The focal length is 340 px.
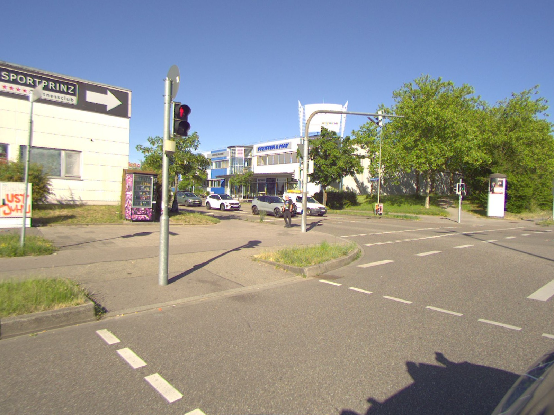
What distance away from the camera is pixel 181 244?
9691 mm

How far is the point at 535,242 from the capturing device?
14.0 meters

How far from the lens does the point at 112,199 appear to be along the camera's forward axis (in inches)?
690

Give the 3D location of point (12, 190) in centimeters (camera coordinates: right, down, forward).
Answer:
(-837, -53, 1044)

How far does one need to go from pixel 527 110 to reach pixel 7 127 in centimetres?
4557

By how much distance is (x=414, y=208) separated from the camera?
38021 mm

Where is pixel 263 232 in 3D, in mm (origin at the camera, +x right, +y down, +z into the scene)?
(-599, 1018, 14497)

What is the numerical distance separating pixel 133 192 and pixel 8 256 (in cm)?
702

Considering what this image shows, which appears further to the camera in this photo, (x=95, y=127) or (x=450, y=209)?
(x=450, y=209)

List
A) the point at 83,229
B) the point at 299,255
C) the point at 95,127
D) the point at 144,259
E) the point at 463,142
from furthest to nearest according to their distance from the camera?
the point at 463,142 > the point at 95,127 > the point at 83,229 > the point at 299,255 > the point at 144,259

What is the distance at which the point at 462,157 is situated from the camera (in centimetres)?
3955

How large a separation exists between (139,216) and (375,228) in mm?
11956

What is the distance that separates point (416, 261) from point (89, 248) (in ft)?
26.9

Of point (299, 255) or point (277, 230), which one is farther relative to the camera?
point (277, 230)

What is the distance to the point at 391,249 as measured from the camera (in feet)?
36.3

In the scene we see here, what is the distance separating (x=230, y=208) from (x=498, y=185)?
2549 centimetres

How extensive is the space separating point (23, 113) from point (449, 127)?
36631 mm

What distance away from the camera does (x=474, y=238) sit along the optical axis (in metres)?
15.4

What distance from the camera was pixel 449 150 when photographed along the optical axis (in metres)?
35.2

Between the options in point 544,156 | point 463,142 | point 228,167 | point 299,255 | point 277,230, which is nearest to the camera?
point 299,255

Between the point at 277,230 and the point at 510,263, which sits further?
the point at 277,230

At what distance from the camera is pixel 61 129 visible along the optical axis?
15810 mm

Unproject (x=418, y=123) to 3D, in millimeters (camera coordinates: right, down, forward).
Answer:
(16054, -9237, 40105)
